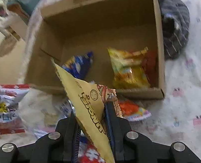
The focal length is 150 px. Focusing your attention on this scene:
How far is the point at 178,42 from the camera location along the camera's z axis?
270 millimetres

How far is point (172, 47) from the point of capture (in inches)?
11.12

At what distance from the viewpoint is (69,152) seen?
7.1 cm

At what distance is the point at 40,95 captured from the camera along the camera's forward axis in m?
0.397

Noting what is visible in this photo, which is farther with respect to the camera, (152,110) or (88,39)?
(88,39)

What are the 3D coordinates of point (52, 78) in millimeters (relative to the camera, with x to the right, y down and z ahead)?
(-126, -6, 398)

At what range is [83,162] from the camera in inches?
8.61

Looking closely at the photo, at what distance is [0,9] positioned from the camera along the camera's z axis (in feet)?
7.261

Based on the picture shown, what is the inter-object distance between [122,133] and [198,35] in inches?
12.40

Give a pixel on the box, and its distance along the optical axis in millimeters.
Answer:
(99, 0), 280 millimeters

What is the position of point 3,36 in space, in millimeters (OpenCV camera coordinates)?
(-1804, -802, 2376)

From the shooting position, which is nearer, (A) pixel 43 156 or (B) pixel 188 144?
(A) pixel 43 156

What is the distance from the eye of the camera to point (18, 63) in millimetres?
1658

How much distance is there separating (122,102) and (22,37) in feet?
3.500

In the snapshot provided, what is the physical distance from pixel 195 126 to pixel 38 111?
13.65 inches

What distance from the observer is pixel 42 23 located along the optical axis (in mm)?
357

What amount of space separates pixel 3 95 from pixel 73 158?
0.218 m

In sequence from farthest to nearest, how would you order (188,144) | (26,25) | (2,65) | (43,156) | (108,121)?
(2,65), (26,25), (188,144), (108,121), (43,156)
